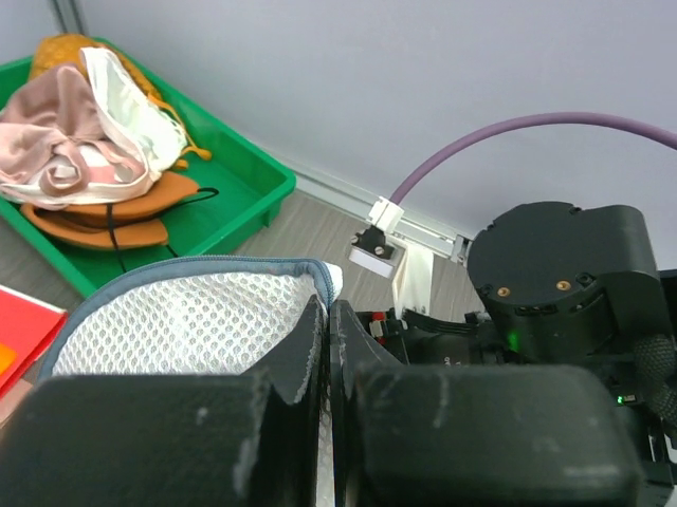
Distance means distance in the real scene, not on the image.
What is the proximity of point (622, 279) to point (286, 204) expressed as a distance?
42.4 cm

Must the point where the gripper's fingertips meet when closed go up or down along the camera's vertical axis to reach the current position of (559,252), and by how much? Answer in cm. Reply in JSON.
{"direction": "up", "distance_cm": 1.9}

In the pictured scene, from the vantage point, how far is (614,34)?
0.384 metres

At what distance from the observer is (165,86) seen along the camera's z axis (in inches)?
20.69

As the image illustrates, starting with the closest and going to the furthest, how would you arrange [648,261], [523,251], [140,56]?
[648,261] → [523,251] → [140,56]

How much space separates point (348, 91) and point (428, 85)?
0.103 meters

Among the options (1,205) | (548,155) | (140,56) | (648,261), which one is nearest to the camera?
(648,261)

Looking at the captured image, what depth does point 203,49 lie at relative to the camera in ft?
1.834

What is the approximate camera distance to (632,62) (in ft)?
1.296

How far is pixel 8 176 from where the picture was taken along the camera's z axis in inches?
16.51

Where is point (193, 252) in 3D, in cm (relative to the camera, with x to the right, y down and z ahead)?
(-13.9, -0.3, 39.4)

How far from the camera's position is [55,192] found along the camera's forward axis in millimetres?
388

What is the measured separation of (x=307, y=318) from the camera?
11.8 centimetres

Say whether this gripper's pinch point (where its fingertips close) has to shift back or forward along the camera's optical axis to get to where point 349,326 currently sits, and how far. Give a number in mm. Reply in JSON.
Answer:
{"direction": "back", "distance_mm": 39}

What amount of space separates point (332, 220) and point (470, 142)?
11.34 inches

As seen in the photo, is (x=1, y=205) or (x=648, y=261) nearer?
(x=648, y=261)

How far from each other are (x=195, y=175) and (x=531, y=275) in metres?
0.456

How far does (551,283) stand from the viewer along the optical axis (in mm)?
158

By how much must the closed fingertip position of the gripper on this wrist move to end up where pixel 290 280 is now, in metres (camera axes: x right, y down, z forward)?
(-0.015, -0.009, 0.007)

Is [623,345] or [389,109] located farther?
[389,109]

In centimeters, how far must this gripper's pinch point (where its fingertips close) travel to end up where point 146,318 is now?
7.1

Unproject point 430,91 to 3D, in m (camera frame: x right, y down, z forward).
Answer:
(0.107, -0.195, 0.489)

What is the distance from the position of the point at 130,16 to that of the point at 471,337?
0.617m

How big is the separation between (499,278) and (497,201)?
430mm

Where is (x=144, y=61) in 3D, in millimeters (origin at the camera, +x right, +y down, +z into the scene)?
(-290, -289, 611)

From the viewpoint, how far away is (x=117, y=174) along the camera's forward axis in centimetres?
43.0

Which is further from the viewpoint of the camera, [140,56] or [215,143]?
[140,56]
